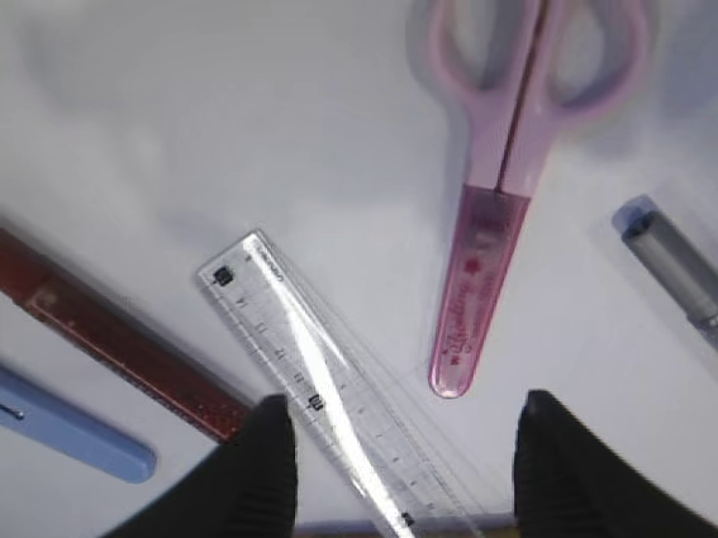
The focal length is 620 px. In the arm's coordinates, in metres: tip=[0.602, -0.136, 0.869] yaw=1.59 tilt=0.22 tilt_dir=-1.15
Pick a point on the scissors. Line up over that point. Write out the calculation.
Scissors: at (516, 117)
Going straight down, the gripper lands at: (443, 257)
Error right in the picture ≈ 0.016 m
Error up in the picture ≈ 0.041 m
Picture right, in the arm's axes = (cos(yaw), sin(yaw)) = (cos(1.59), sin(1.59)) = (-0.019, 1.000)
Picture up, in the arm's axes = (-sin(yaw), cos(yaw)) = (-1.000, -0.019)
Move = error right × picture right + error up × picture up = 0.016 × (-0.019, 1.000) + 0.041 × (-1.000, -0.019) = (-0.041, 0.015) m
New position = tip + move = (0.602, -0.136) + (-0.041, 0.015) = (0.561, -0.121) m
Length of the move = √((-0.041)² + 0.015²) = 0.044 m
Lined up to begin with (within 0.02 m)? 0.044 ≥ 0.02, so no
